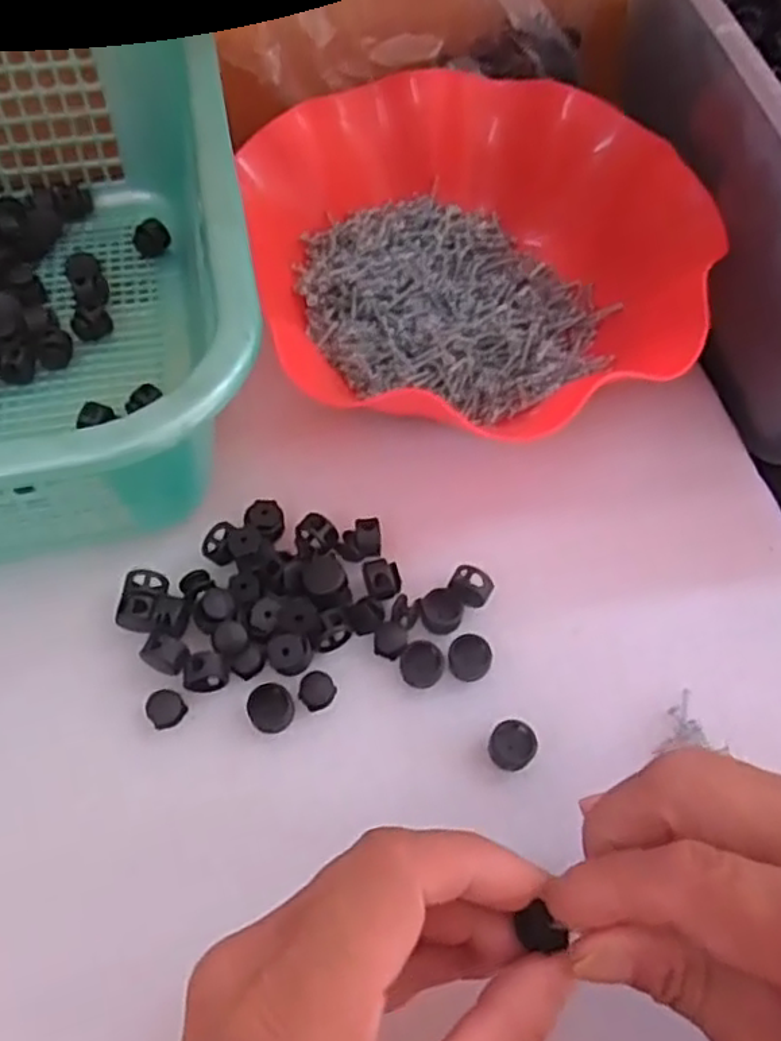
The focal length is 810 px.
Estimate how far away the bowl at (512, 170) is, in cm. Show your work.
Edge pixels: (250, 247), (729, 247)
Physical size ≈ 23.2 cm
Size in pixels = 729 − 250 = 479 px
Distance from the camera = focal length × physical size ÷ size in pixels = 810 × 23.2 ÷ 479 = 39.2 cm
